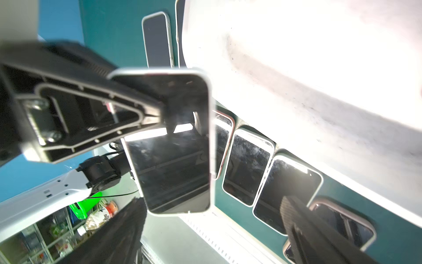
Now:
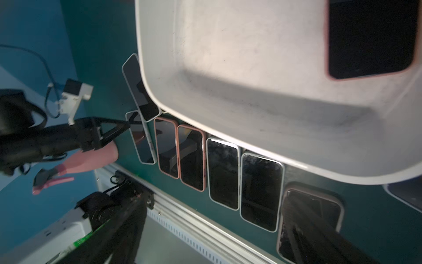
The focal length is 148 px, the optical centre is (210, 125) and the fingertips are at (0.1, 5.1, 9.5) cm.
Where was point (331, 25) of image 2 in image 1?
out of view
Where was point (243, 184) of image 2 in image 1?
[266, 185]
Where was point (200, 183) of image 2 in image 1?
[215, 171]
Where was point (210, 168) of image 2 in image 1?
[231, 160]
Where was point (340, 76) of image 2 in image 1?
out of view
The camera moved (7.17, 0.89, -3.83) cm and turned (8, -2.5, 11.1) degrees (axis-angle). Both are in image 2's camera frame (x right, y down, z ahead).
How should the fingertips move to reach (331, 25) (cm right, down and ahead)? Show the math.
Match in image 1: out of view, so can't triangulate
Depth ≈ 17.0 cm
Right of the camera ≈ 13.9 cm
Down from the camera ≈ -10.7 cm
From the fingertips = (right, down, depth) − fingertips = (13.9, -10.7, 17.0) − (0.1, 5.1, 9.5) = (13.8, -15.8, 7.5) cm
Between the fingers? no
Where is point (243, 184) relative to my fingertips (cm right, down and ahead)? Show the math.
Match in image 1: (266, 185)
Lens distortion: small
With the camera's turn undone = (266, 185) rotated by (-8, 2.5, -11.1) degrees = (291, 198)
Shift in x = 291 − 243 = 48 px
Pixels from centre = 291 − 210 = 81 px
Depth = (focal length × move right − pixels from centre × move ahead) ÷ shift = (148 × 7.17 − 81 × (-3.83)) ÷ 48 = (1061.16 − (-310.23)) ÷ 48 = 1371.39 ÷ 48 = 28.6 cm
Right of the camera ≈ 6.4 cm
Down from the camera ≈ 10.5 cm
From the fingertips = (right, down, depth) − fingertips = (6.4, 10.5, 28.6) − (0.1, 5.1, 9.5) = (6.3, 5.4, 19.1) cm
Between the fingers? no
